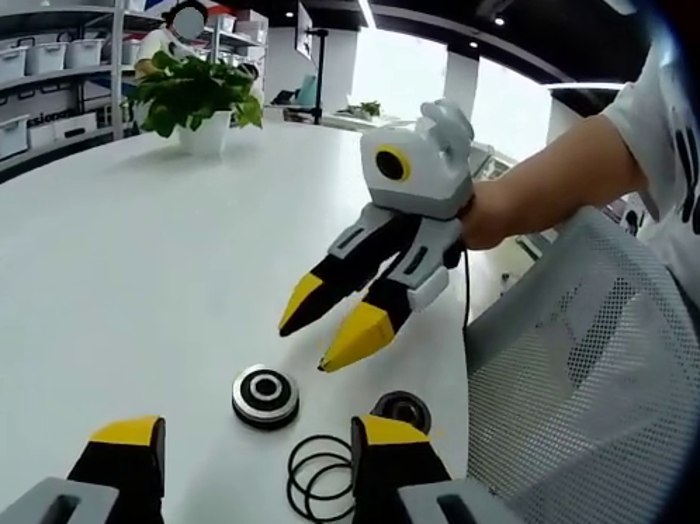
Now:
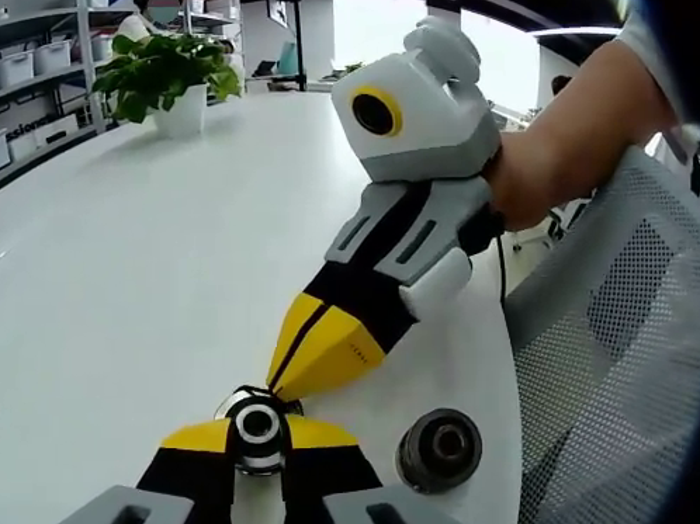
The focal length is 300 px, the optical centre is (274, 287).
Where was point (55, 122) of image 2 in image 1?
[75, 118]
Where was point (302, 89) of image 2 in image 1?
[317, 122]
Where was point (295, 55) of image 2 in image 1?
[315, 88]
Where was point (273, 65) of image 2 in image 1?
[292, 95]
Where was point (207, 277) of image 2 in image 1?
[226, 281]
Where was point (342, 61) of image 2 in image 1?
[358, 97]
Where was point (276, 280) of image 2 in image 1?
[281, 289]
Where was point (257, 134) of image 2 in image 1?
[272, 164]
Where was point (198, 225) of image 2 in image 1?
[219, 239]
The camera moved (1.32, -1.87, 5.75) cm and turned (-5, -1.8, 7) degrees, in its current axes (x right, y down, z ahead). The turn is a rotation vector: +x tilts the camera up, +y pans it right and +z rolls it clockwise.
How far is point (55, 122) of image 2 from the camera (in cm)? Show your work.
Same point in image 1: (75, 118)
Lens distortion: too large to triangulate
Estimated depth ≈ 160.9 cm
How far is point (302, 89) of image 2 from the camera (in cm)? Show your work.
Same point in image 1: (317, 122)
Lens distortion: too large to triangulate
Estimated depth ≈ 164.0 cm
